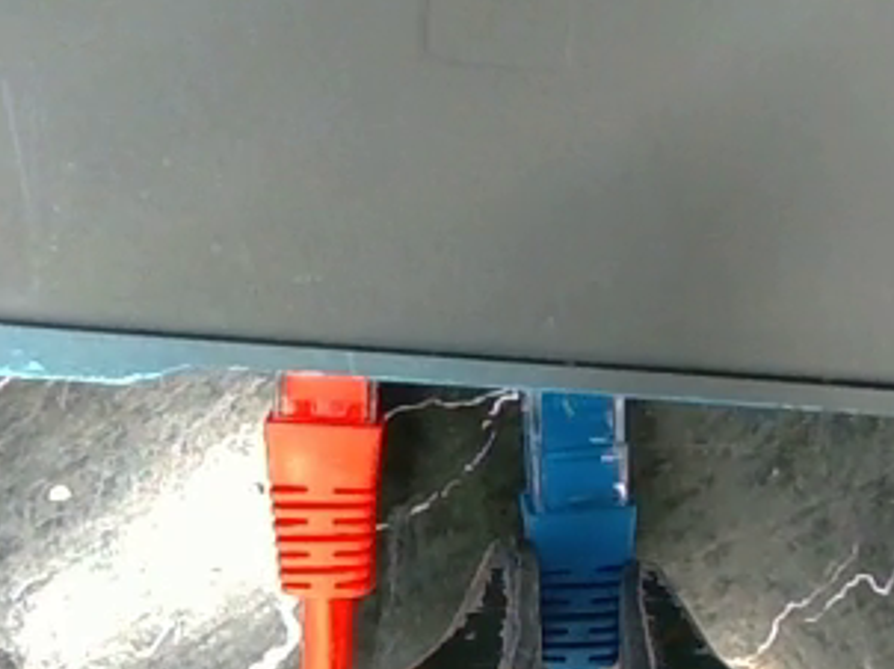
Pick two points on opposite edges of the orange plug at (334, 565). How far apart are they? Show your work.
Physical size ~ 1.1 cm
Opposite edges: (279, 565), (374, 565)
Apparent size = 374 - 279 = 95 px
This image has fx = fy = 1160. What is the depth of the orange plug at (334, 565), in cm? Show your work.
Depth = focal length * physical size / apparent size = 1160 * 1.1 / 95 = 13.4 cm
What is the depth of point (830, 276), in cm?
11.3
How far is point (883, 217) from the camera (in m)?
0.112
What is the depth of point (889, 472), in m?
0.166
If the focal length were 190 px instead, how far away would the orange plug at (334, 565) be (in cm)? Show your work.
Depth = focal length * physical size / apparent size = 190 * 1.1 / 95 = 2.2 cm
